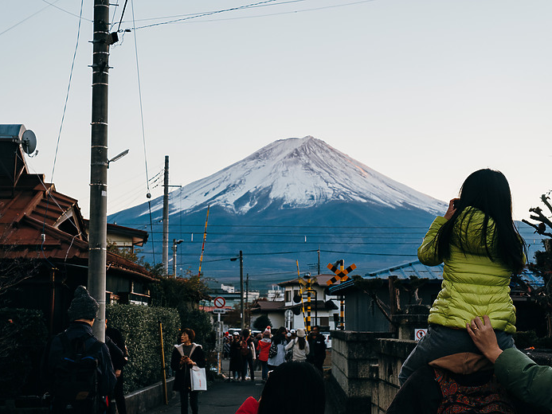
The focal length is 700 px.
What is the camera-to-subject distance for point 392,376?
301 inches

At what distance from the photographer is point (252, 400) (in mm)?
3900

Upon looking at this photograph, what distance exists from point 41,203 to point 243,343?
11958 millimetres

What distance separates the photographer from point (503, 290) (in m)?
3.33

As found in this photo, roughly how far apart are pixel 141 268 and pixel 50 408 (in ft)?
43.5

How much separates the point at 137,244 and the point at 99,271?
77.7 feet

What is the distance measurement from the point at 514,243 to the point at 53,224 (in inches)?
577

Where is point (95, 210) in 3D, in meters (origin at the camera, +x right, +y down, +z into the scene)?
(-2.86, 0.06, 11.18)

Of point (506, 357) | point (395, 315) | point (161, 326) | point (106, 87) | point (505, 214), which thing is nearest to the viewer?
point (506, 357)

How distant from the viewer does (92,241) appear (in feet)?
36.6

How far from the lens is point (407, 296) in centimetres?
2878

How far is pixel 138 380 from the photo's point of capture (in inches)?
628

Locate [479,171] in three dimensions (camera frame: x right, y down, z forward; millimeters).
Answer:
(1013, -177, 3491)

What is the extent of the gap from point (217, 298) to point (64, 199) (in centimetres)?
1286

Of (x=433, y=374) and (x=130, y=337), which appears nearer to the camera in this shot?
(x=433, y=374)

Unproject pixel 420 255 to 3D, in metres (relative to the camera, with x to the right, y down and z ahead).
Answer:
(0.72, 0.24, 3.48)

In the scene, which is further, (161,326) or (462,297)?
(161,326)

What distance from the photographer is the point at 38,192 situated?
56.4 ft

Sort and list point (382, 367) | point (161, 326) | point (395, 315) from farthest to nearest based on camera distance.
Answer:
point (161, 326), point (395, 315), point (382, 367)

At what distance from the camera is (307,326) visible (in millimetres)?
34634

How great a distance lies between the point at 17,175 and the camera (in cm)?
1728

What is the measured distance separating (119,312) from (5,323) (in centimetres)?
238
